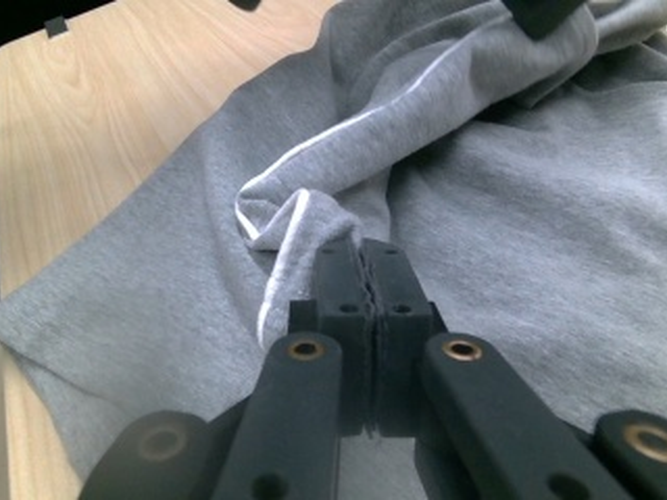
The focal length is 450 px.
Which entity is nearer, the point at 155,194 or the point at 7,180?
the point at 155,194

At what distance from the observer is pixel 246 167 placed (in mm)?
223

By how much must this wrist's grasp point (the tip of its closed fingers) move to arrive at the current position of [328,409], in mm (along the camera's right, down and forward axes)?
(-5, 14, -54)

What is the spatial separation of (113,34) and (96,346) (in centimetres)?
35.6

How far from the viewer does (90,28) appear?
1.445 feet

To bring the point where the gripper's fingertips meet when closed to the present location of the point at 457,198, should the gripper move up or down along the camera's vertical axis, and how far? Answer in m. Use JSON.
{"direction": "up", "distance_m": 0.029}

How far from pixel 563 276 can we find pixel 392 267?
0.332ft

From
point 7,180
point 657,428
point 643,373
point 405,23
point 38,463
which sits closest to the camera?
point 657,428

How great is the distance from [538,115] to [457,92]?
0.188ft

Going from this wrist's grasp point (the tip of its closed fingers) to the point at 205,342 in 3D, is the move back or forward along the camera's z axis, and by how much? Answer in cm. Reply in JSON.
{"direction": "forward", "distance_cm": 6.6}

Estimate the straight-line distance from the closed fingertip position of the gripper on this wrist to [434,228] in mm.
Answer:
92

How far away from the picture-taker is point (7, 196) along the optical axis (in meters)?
0.276

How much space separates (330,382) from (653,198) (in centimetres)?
17.6

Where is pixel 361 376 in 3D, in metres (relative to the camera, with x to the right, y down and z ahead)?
(0.005, 0.023, 0.082)

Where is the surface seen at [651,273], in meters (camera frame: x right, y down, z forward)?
(0.114, 0.009, 0.167)

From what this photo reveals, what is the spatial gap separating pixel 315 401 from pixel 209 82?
0.314m

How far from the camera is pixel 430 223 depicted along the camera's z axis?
0.196 metres

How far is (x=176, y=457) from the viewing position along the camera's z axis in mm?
52

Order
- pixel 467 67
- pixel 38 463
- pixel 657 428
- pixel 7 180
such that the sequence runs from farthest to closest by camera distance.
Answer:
pixel 7 180 → pixel 467 67 → pixel 38 463 → pixel 657 428

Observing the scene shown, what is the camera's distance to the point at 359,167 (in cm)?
18.3

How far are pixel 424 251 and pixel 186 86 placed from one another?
9.18 inches

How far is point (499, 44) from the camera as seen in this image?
194mm

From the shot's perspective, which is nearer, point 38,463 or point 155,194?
point 38,463

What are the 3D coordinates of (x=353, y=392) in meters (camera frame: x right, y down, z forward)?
(0.003, 0.026, 0.082)

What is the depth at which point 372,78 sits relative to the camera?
0.758 ft

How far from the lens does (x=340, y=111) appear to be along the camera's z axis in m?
0.239

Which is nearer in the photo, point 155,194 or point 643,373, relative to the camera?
point 643,373
